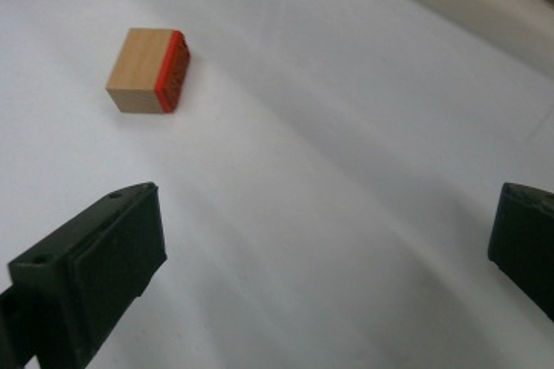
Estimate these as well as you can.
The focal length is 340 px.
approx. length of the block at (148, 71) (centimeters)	3.9
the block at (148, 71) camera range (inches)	5.3
